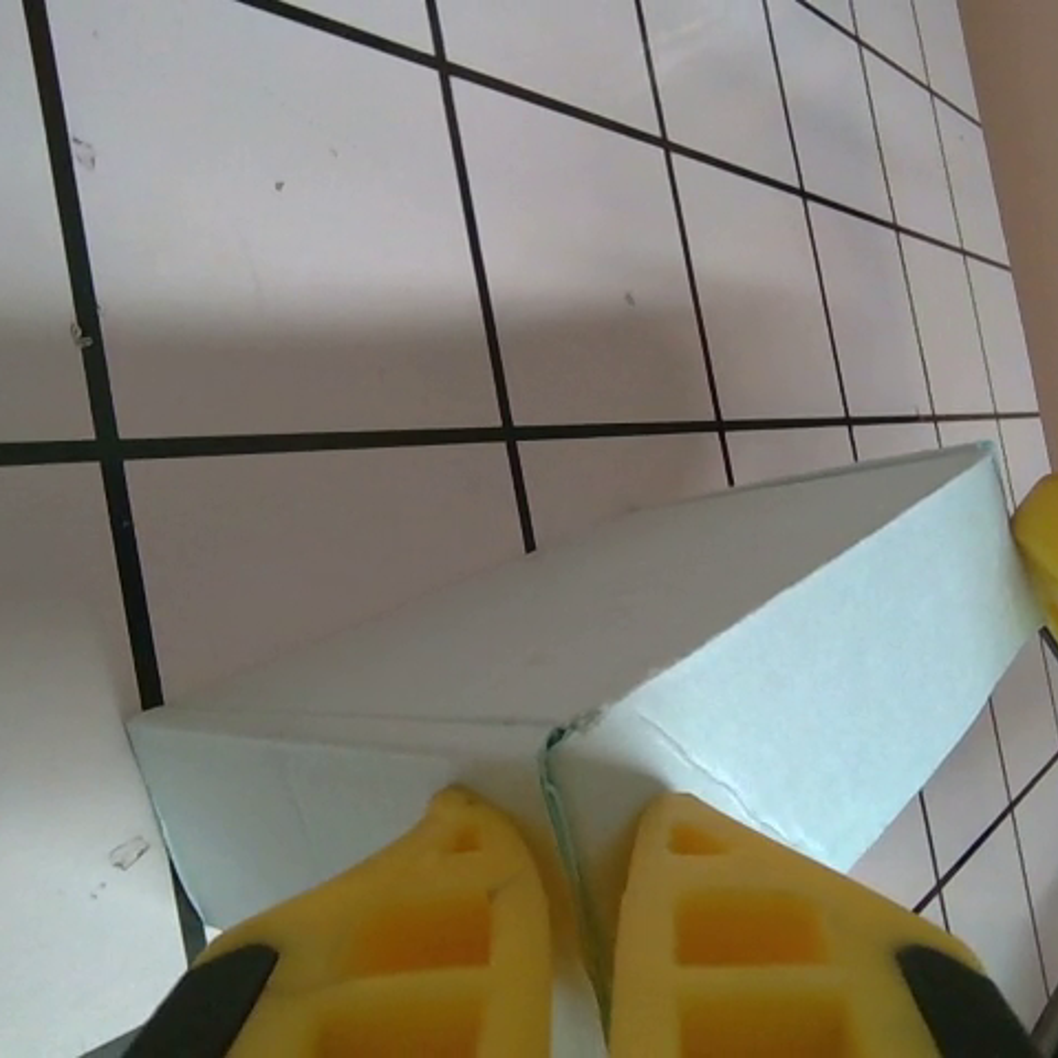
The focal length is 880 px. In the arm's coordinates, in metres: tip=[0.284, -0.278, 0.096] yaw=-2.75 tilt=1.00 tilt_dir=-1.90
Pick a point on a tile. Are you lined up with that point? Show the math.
Tile: pixel (272, 199)
Going straight down, the gripper lands at: (195, 804)
Error right in the picture ≈ 0.004 m
Error up in the picture ≈ 0.126 m
Picture right, in the arm's axes = (cos(yaw), sin(yaw)) = (cos(-2.75), sin(-2.75)) = (-0.924, -0.382)
Picture up, in the arm's axes = (-sin(yaw), cos(yaw)) = (0.382, -0.924)
Move = error right · picture right + error up · picture up = 0.004 · (-0.924, -0.382) + 0.126 · (0.382, -0.924) = (0.044, -0.118) m
Target = tip + move = (0.284, -0.278) + (0.044, -0.118) = (0.328, -0.396) m
Distance to move = √(0.044² + (-0.118)²) = 0.126 m
Lined up (within 0.02 m)? 0.126 ≥ 0.02, so no
